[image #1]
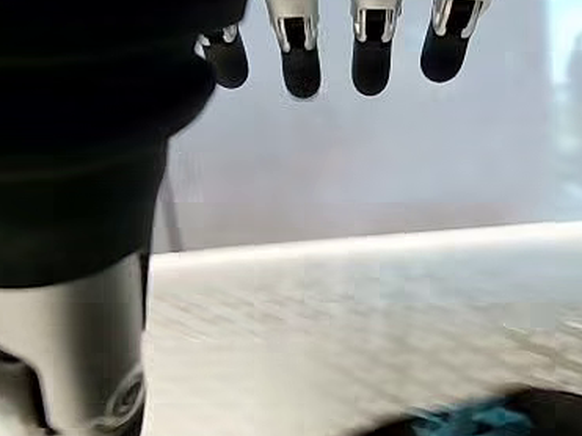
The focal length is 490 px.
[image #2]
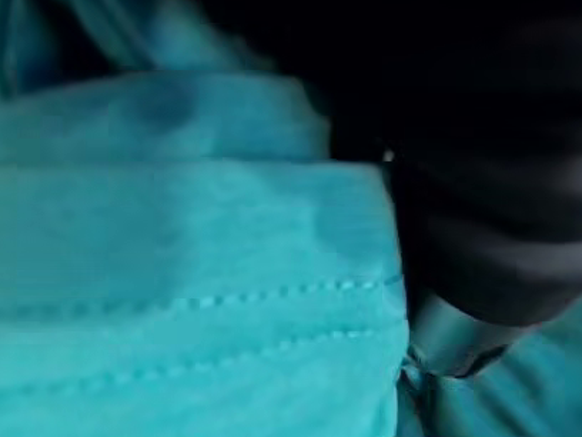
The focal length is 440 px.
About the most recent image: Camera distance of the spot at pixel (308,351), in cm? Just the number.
5.9
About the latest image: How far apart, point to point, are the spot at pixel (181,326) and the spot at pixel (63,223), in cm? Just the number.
1.7
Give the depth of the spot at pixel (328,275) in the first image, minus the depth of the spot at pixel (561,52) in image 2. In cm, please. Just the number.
21.0
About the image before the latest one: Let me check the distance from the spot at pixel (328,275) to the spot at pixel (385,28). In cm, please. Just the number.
13.4
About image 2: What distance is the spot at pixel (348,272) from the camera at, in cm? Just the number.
5.8
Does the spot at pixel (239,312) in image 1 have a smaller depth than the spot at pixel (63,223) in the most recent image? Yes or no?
No
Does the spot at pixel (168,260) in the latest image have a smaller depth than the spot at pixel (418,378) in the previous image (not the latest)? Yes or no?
Yes
